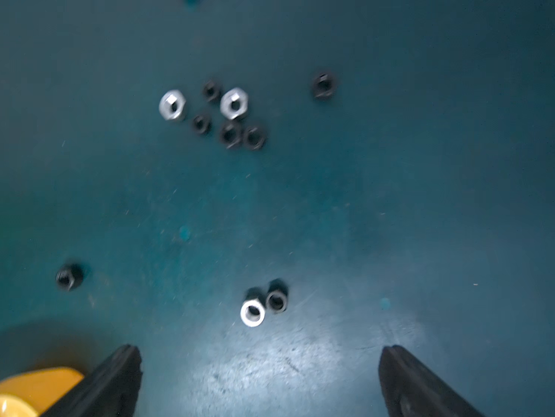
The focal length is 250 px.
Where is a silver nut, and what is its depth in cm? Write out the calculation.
Pixel: (234, 101)
Edges: (220, 103), (247, 103)
Span in the image = 247 - 220 = 27 px
Physical span ≈ 2.7 cm
Depth = focal length × physical span / span in the image = 250 × 2.7 / 27 = 25.0 cm
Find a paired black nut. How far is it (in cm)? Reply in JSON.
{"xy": [70, 275], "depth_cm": 28.9}
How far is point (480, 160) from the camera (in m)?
0.22
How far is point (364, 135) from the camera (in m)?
0.24
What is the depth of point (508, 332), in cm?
22.1
